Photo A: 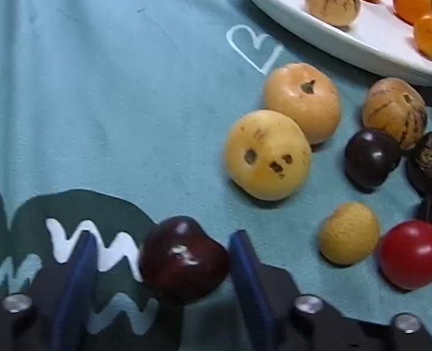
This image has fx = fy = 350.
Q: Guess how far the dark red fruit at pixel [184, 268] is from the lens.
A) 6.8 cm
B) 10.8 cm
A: B
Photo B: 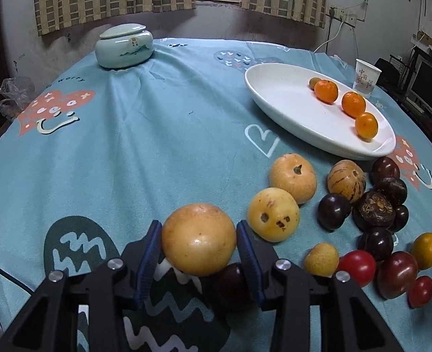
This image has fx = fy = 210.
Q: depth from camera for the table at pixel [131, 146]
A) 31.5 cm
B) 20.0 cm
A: B
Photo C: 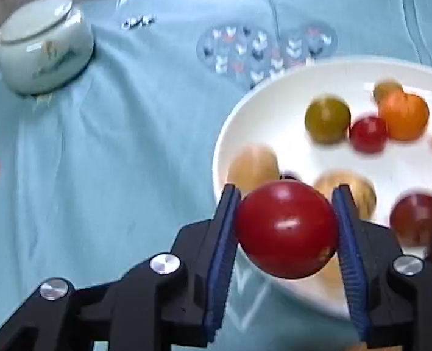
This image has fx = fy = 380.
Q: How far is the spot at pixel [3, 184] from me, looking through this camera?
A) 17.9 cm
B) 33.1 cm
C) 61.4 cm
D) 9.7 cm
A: B
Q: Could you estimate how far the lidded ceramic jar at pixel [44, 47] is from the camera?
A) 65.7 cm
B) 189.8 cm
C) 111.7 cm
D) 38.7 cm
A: D
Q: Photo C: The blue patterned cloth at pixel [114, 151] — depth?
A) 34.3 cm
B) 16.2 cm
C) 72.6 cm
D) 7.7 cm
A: A
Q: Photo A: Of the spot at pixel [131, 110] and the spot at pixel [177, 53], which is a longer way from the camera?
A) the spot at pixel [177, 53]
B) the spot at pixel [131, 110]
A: A
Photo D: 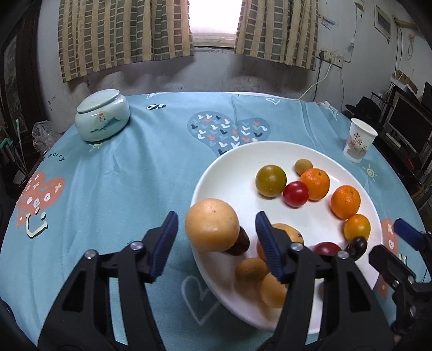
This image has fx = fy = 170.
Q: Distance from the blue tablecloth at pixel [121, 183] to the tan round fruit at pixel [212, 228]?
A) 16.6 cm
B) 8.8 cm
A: A
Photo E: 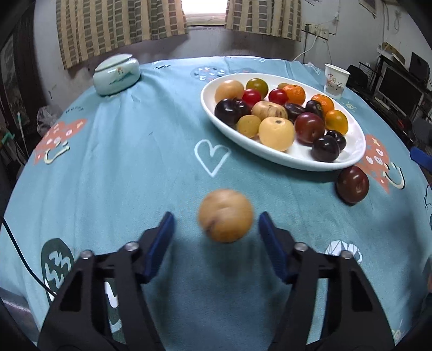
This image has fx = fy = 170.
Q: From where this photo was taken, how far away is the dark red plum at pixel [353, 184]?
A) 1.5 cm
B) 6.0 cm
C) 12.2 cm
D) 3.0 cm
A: C
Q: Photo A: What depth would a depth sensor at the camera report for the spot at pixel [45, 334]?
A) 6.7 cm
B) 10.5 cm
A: A
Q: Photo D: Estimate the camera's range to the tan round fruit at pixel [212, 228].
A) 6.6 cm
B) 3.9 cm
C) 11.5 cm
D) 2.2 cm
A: C
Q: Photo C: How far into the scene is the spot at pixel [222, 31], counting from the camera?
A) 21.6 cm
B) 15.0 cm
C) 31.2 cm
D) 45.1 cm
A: D
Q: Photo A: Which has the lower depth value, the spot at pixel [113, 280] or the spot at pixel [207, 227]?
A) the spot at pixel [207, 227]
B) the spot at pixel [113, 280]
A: B
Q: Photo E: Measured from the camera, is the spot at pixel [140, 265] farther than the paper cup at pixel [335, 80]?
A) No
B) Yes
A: A
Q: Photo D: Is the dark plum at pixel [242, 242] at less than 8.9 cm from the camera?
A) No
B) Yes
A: A
